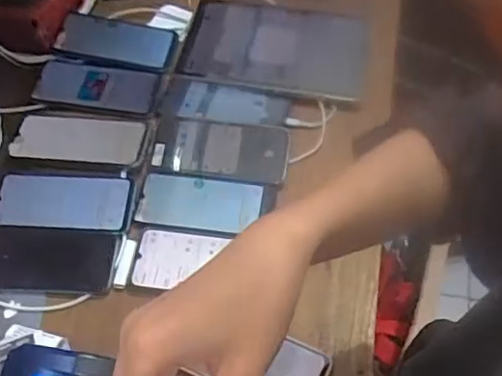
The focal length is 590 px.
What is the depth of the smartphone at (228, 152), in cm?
72.3
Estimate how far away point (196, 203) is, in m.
0.695
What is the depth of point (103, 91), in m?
0.775
